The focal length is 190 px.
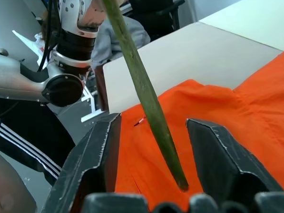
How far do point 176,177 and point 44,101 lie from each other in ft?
0.961

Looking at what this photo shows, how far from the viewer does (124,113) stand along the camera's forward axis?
0.367m

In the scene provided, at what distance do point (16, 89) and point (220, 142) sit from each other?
31.7 centimetres

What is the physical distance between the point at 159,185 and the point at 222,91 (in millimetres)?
187

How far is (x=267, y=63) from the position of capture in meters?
0.342

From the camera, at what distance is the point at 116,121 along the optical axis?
84 millimetres

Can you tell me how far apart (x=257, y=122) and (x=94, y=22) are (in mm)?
262

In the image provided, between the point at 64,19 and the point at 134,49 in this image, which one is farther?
the point at 64,19

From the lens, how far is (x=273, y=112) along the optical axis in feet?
0.838

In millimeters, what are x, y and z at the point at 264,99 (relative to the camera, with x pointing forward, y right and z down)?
(277, 180, -11)

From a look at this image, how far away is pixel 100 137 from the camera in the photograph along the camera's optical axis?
0.219 ft

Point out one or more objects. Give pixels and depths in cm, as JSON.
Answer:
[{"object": "shorts", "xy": [256, 104], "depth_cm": 27.5}]

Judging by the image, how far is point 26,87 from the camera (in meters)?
0.292

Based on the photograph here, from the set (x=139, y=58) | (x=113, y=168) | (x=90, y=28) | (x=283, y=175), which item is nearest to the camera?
(x=113, y=168)

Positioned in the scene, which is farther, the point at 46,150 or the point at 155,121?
the point at 46,150

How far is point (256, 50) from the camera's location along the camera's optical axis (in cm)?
40.5

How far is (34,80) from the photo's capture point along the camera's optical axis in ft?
0.978

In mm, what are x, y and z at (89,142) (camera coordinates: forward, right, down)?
(65, -18, 13)
